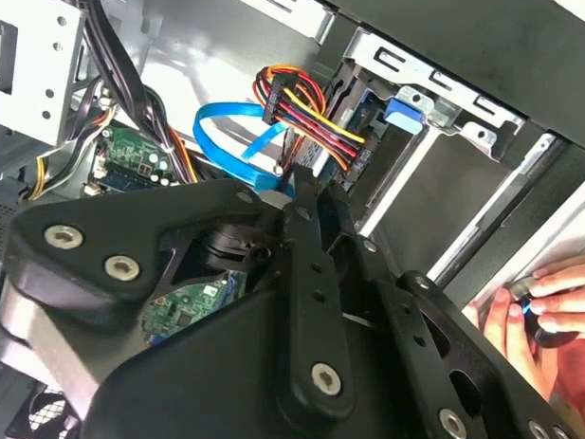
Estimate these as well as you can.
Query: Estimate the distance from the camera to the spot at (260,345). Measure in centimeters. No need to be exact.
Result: 7 cm
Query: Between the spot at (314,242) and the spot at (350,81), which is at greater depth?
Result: the spot at (350,81)
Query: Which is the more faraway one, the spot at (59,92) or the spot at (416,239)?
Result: the spot at (416,239)
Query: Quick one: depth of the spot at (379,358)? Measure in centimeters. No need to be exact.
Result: 8 cm
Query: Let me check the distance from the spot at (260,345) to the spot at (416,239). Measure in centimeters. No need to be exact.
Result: 21 cm
